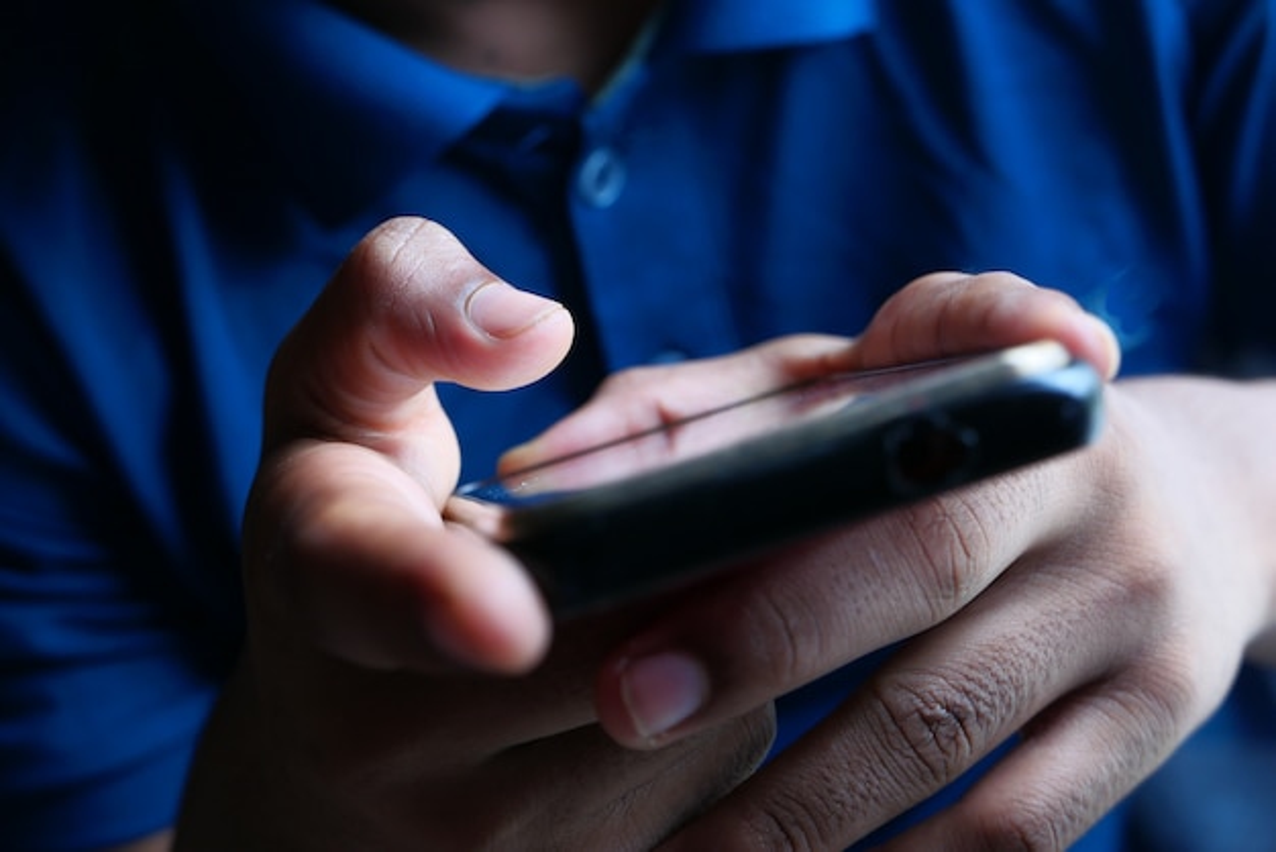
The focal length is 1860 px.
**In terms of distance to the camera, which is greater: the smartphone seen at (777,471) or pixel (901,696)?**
pixel (901,696)

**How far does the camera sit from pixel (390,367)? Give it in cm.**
36.2 cm

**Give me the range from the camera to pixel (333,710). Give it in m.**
0.337 m

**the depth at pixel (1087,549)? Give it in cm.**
38.3 cm

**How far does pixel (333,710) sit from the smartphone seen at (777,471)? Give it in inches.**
4.4 in

